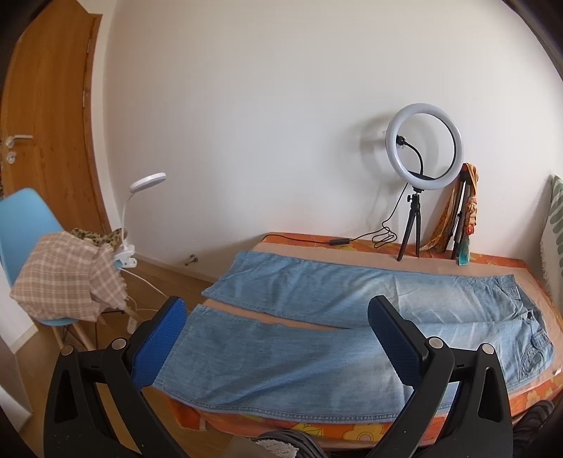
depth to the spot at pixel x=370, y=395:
23.6 centimeters
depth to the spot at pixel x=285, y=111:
59.5 centimeters
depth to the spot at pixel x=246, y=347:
33.8 centimeters
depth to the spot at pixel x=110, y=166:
102.1 centimeters
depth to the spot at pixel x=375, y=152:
55.7 centimeters
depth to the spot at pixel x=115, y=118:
84.6 centimeters
